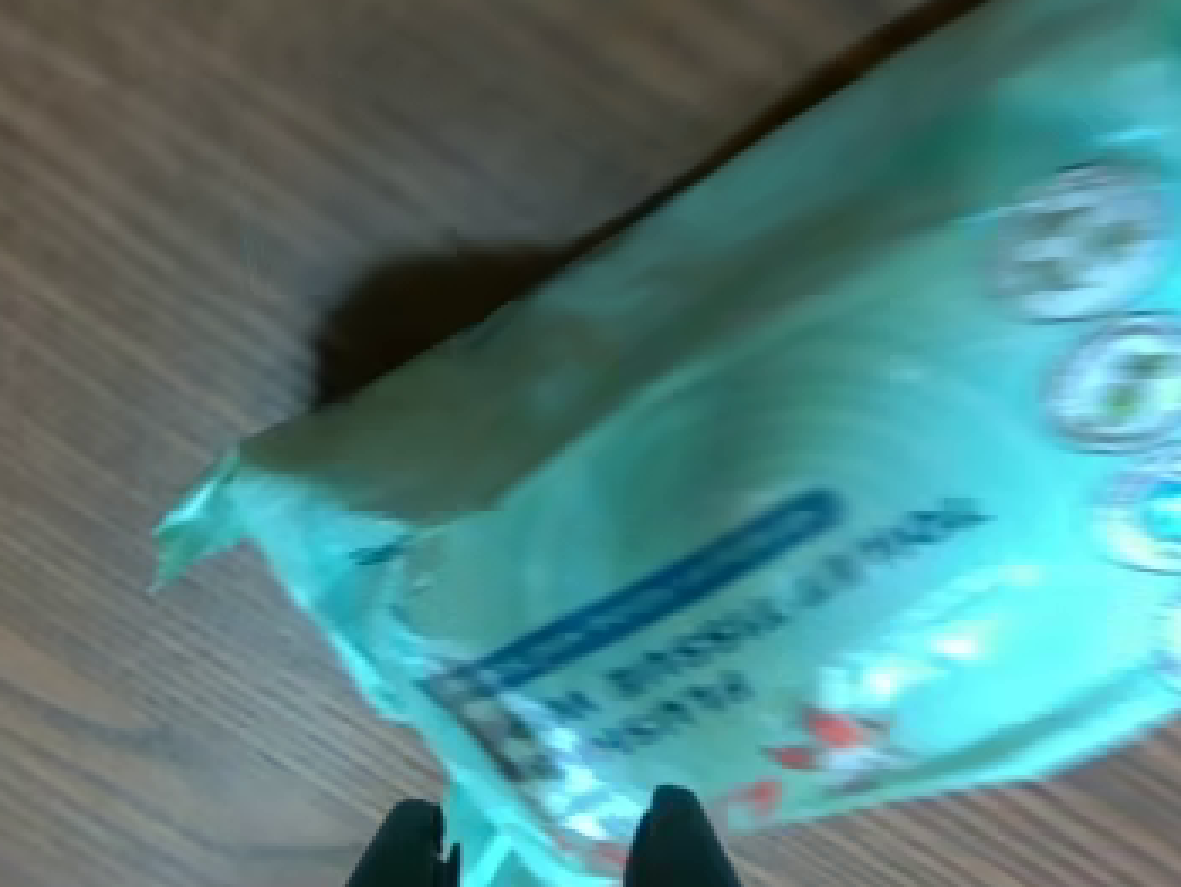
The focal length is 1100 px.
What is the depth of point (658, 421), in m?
0.11
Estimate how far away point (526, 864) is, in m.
0.14
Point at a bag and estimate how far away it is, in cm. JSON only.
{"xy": [986, 438], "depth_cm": 9.8}
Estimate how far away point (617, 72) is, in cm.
11.7
